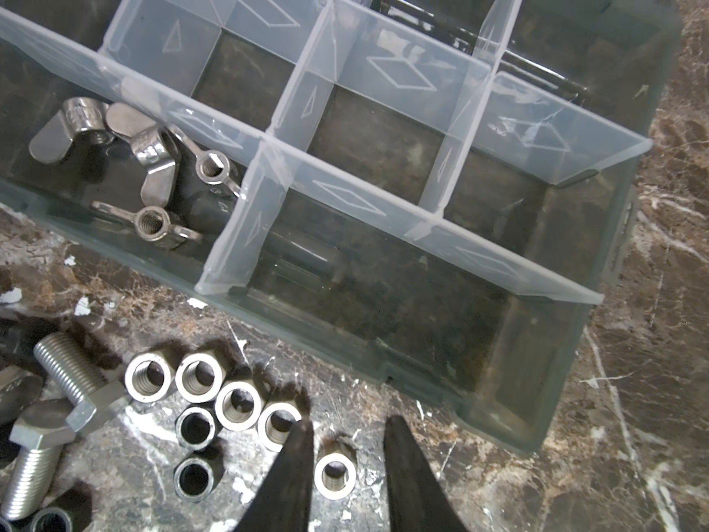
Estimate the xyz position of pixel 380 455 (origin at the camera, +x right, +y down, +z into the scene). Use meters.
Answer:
(0.014, 0.098, 0.167)

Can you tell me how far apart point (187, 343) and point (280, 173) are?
103 mm

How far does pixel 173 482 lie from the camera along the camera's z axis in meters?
0.161

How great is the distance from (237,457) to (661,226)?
278 millimetres

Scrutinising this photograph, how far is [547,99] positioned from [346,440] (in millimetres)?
181

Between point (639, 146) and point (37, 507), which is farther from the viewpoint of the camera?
point (37, 507)

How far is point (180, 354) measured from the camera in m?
0.165

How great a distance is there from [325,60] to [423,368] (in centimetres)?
15.7

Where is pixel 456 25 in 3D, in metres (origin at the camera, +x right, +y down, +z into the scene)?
(0.061, -0.135, 0.179)

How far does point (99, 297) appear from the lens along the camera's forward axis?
0.540ft

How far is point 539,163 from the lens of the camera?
165mm

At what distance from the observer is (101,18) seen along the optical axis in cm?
17.0

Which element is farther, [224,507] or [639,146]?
[224,507]

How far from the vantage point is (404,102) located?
165 millimetres

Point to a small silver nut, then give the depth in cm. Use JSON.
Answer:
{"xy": [334, 474], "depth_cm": 16.3}

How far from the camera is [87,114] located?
5.95 inches

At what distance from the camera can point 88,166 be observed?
0.545ft

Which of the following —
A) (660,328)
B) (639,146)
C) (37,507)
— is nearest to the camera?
(639,146)
